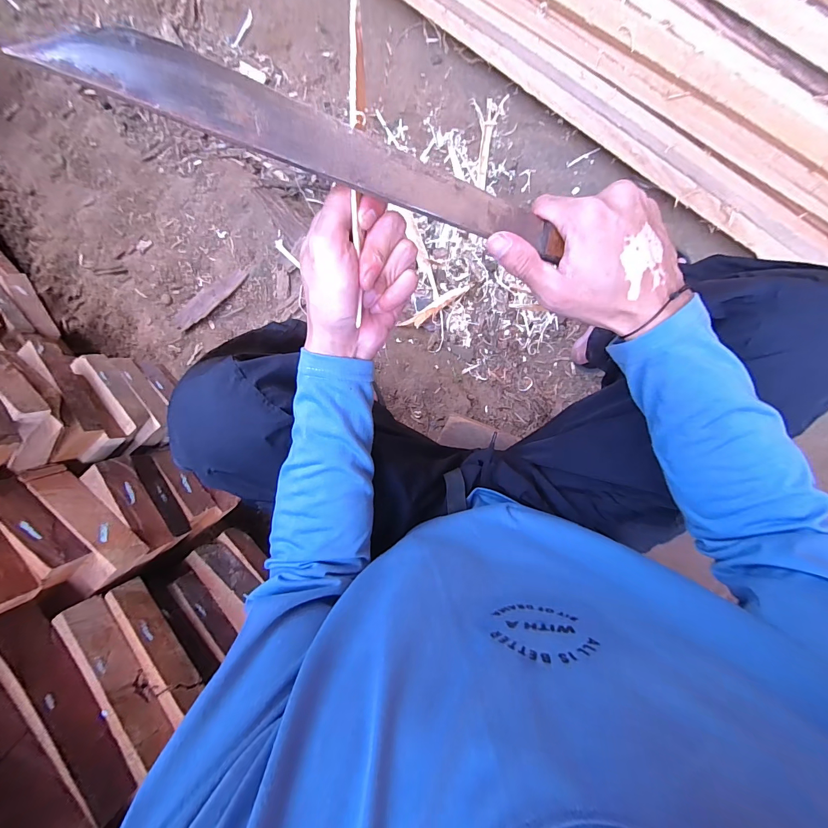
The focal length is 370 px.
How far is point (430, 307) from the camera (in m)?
0.81
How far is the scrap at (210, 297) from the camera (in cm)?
82.8
